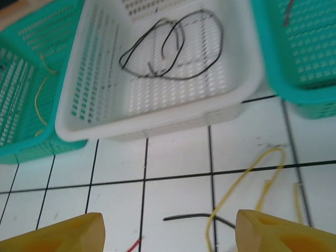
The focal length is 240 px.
Input: Along the gripper's pointing direction, how far is the fingertip plane from the white basket at (151, 120)?
Output: approximately 6.6 inches
